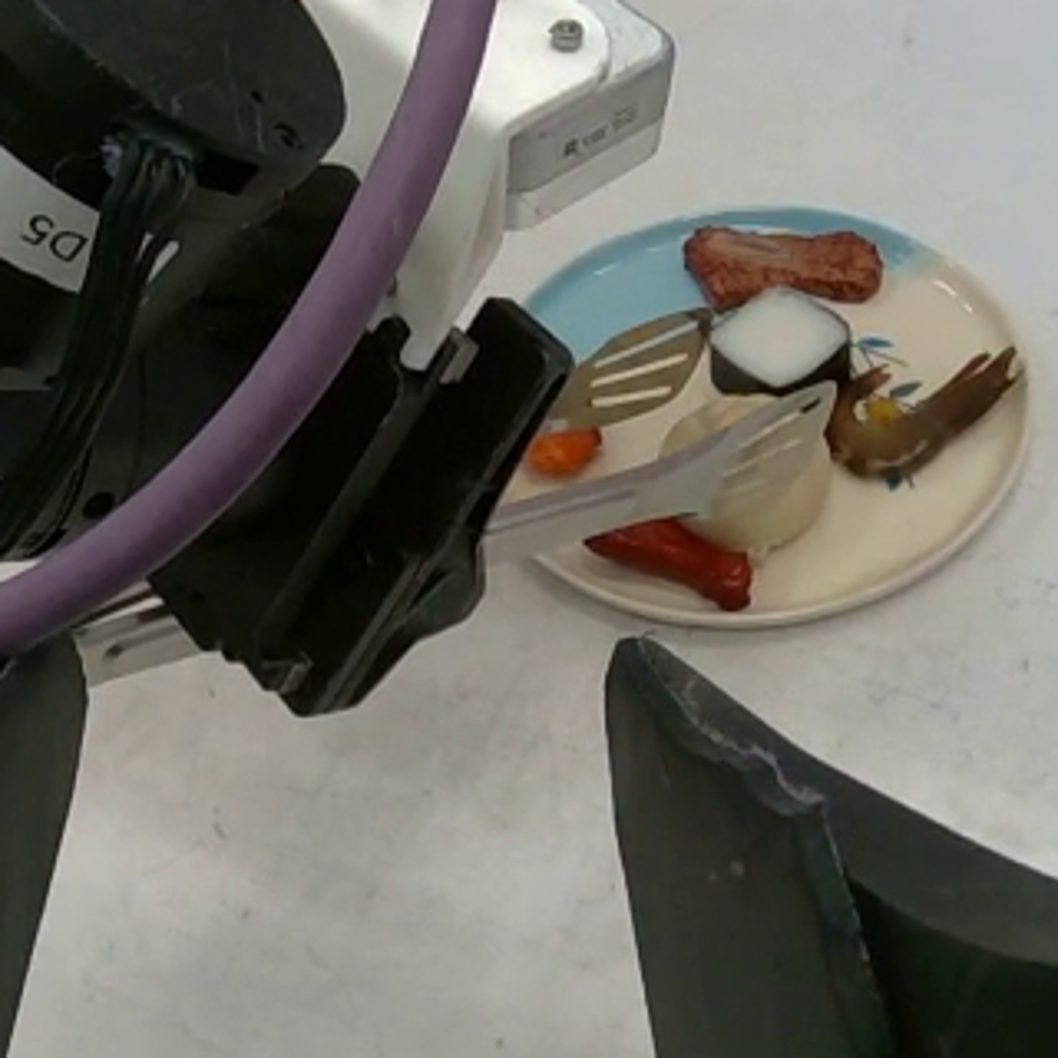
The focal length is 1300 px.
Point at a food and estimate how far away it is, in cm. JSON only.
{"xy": [735, 266], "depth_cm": 53.3}
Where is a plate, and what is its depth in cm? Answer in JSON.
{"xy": [881, 537], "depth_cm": 45.0}
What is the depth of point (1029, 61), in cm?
58.9
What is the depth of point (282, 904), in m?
0.431
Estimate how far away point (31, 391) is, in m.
0.199
